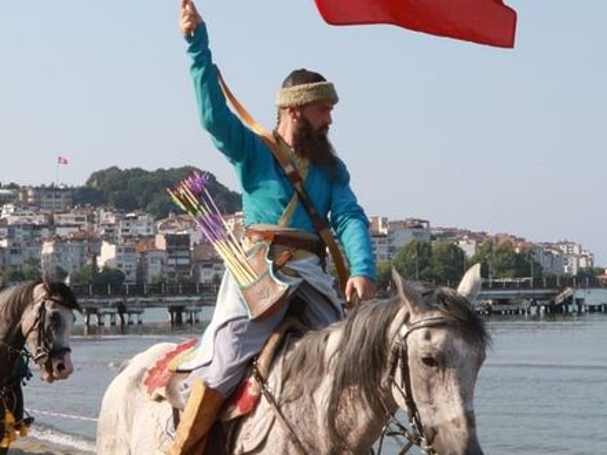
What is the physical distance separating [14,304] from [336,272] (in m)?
4.23

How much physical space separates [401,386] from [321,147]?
54.1 inches

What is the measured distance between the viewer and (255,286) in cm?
535

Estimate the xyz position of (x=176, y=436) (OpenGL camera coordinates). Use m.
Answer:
(-0.60, -0.99, -5.52)

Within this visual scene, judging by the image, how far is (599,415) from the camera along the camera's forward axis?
95.7 feet

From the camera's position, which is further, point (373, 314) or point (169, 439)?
point (169, 439)

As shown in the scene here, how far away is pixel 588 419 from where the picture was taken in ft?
92.5

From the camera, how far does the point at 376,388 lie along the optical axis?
4.85m

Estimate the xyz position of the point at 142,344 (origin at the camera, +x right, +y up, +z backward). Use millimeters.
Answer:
(-10377, -7544, -74861)

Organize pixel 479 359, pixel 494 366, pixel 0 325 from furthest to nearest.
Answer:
pixel 494 366
pixel 0 325
pixel 479 359

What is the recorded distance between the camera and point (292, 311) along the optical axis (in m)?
5.55

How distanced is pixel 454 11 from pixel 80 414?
22717 millimetres

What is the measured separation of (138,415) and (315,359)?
1.62 meters

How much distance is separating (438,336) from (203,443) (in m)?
1.53

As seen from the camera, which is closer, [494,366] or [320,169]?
[320,169]

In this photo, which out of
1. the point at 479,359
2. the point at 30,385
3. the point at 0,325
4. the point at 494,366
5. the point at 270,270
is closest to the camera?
the point at 479,359

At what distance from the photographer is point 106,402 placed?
686 cm

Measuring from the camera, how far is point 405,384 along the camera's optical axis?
4.63 m

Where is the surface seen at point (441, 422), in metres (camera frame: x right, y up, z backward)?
(0.51, -0.73, -4.40)

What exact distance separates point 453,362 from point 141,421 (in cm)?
242

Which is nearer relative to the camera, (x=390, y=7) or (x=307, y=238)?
(x=307, y=238)

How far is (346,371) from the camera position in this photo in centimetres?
493

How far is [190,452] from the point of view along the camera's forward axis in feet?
17.9
